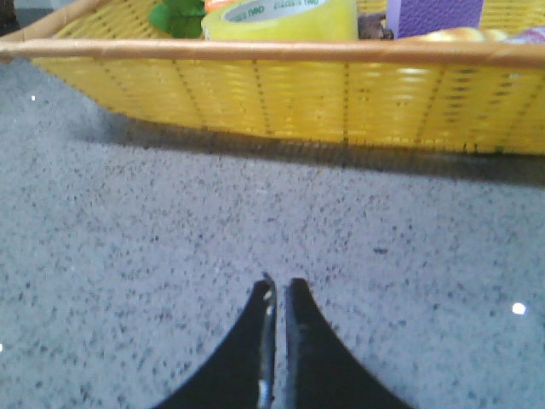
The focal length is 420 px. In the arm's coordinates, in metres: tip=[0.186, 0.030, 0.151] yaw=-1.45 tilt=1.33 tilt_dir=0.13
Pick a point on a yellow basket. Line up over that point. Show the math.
Yellow basket: at (456, 97)
Where the gripper would land: (286, 393)
Error right in the image ≈ 0.090 m
Error up in the image ≈ 0.112 m
Image right, in the arm's axes = (cos(yaw), sin(yaw)) = (cos(-1.45), sin(-1.45)) = (0.121, -0.993)
Image up, in the arm's axes = (-sin(yaw), cos(yaw)) = (0.993, 0.121)
Move = error right × image right + error up × image up = 0.090 × (0.121, -0.993) + 0.112 × (0.993, 0.121) = (0.122, -0.076) m
New position = tip + move = (0.186, 0.030) + (0.122, -0.076) = (0.308, -0.046) m
Length of the move = √(0.122² + (-0.076)²) = 0.144 m
Lined up before the move (within 0.02 m)? 0.144 ≥ 0.02, so no
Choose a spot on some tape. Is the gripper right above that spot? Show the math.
Tape: at (303, 20)
Where the gripper would land: (286, 393)
Error right in the image ≈ 0.024 m
Error up in the image ≈ 0.205 m
Image right, in the arm's axes = (cos(yaw), sin(yaw)) = (cos(-1.45), sin(-1.45)) = (0.121, -0.993)
Image up, in the arm's axes = (-sin(yaw), cos(yaw)) = (0.993, 0.121)
Move = error right × image right + error up × image up = 0.024 × (0.121, -0.993) + 0.205 × (0.993, 0.121) = (0.206, 0.001) m
New position = tip + move = (0.186, 0.030) + (0.206, 0.001) = (0.392, 0.031) m
Length of the move = √(0.206² + 0.001²) = 0.206 m
Lined up (within 0.02 m)? 0.206 ≥ 0.02, so no
